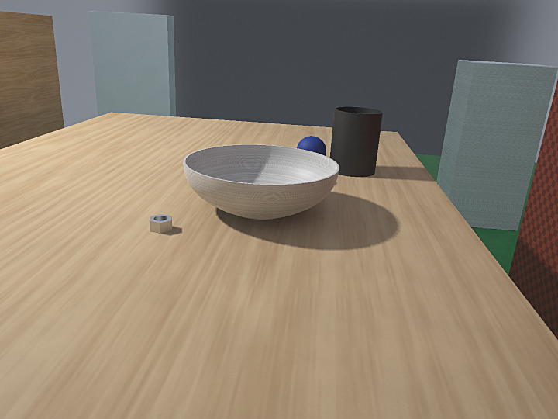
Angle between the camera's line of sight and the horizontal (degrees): 20
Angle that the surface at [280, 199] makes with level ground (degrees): 72
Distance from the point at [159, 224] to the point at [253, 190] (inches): 3.5
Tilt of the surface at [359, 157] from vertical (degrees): 0
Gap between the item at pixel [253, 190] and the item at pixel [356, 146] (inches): 3.9
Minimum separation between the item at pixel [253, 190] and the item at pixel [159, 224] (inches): 1.3
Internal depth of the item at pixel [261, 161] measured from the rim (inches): 1.8
